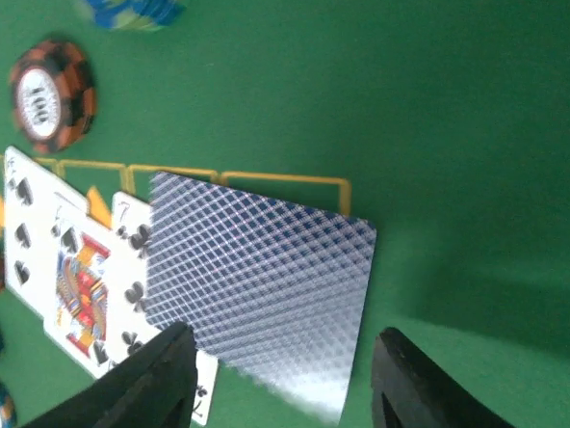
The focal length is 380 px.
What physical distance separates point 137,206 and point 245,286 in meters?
0.055

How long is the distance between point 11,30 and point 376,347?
0.631ft

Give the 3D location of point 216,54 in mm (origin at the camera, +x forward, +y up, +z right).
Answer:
(114, 49, -21)

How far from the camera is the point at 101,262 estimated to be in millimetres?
165

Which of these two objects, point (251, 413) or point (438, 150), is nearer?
point (438, 150)

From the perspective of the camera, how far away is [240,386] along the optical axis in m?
0.142

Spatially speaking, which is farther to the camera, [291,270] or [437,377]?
[291,270]

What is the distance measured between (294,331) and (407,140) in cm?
6.9

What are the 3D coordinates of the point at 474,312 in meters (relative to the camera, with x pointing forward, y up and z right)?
(0.095, -0.025, 0.048)

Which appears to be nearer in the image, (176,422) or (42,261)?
(176,422)

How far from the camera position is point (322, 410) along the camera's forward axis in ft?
0.411

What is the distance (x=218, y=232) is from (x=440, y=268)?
0.232ft

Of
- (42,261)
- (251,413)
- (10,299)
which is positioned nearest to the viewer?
(251,413)

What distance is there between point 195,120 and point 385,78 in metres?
0.062

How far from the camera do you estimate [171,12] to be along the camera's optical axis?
114mm

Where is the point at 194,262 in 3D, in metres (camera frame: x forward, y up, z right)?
(0.137, -0.018, -0.033)

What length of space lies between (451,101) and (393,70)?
16 mm

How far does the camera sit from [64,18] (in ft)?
0.468

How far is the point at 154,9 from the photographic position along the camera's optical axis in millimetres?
111

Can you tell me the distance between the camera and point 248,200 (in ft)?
0.392

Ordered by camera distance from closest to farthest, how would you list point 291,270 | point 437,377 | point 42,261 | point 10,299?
point 437,377, point 291,270, point 42,261, point 10,299

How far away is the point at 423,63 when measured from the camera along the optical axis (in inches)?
3.46

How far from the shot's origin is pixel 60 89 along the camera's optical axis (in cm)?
13.8
